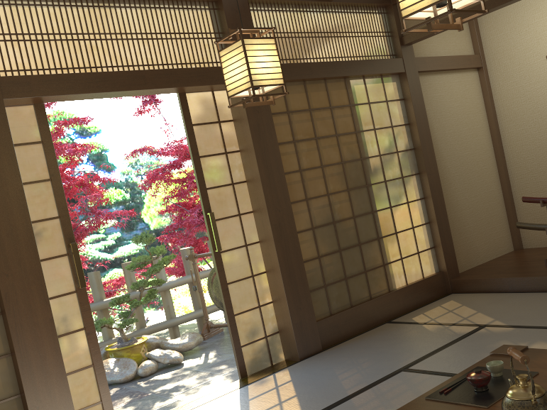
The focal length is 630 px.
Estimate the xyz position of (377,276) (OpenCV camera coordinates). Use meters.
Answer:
(0.95, 0.65, 5.73)

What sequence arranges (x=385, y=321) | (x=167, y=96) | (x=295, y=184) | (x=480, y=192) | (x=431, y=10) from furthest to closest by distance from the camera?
(x=167, y=96) → (x=480, y=192) → (x=385, y=321) → (x=295, y=184) → (x=431, y=10)

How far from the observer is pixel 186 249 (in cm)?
762

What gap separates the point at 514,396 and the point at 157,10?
368 centimetres

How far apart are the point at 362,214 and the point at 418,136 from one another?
1.10m

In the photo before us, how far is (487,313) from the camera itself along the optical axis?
5126 millimetres

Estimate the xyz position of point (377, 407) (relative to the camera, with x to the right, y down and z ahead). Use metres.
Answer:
(0.60, 1.16, 3.59)

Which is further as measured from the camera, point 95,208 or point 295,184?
point 95,208

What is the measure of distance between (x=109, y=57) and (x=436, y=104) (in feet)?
11.7

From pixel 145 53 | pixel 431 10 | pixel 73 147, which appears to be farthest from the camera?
pixel 73 147

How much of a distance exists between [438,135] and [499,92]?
3.56ft

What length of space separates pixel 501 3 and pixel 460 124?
1.64 m

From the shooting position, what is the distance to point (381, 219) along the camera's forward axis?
585 cm

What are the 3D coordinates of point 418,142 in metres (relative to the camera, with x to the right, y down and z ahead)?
(1.43, -0.61, 6.21)

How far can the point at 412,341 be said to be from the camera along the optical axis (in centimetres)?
479

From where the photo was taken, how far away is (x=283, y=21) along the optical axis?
5.39 m

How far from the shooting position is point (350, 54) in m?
5.85

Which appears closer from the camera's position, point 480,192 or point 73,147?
point 480,192

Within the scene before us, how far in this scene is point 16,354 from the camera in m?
3.65

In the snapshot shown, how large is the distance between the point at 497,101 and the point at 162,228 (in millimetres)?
6281

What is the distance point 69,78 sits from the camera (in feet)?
13.3

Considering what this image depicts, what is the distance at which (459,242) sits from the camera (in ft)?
21.4

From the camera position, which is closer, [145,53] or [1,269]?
[1,269]
